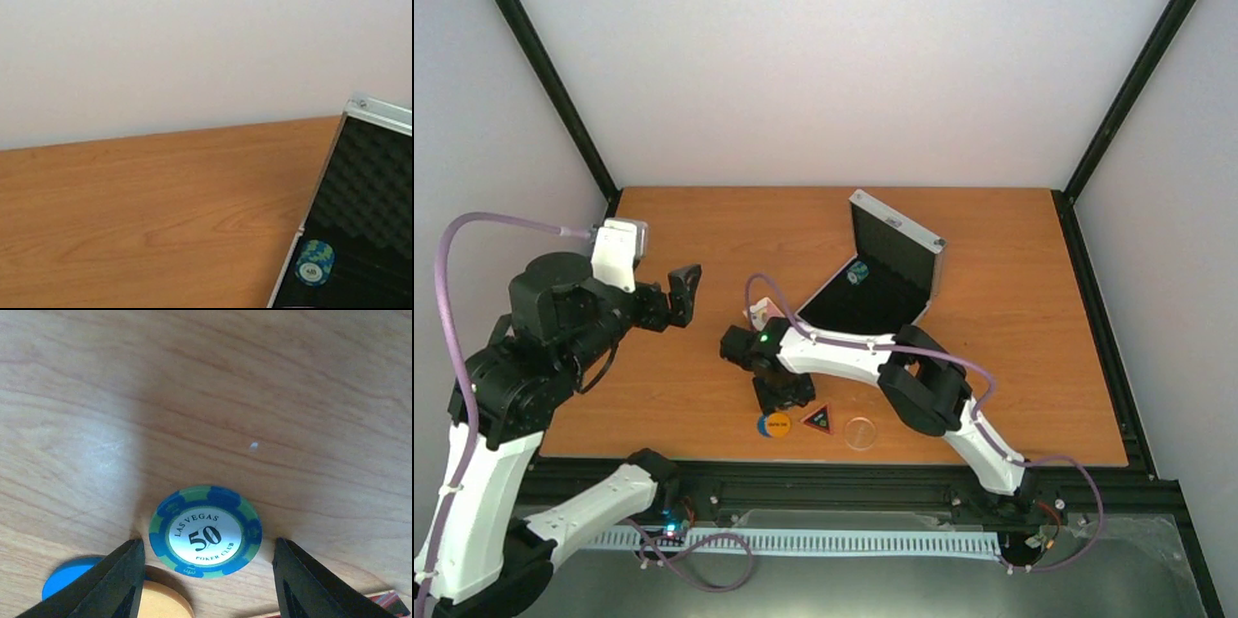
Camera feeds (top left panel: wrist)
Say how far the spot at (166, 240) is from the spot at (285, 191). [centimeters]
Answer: Somewhere around 19.1 cm.
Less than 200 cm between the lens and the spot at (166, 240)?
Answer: yep
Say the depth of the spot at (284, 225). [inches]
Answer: About 26.7 in.
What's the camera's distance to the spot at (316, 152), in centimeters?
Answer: It's 79.9 cm away.
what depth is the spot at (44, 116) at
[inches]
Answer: Somewhere near 28.0 in.
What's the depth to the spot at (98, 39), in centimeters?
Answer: Close to 66.2 cm.
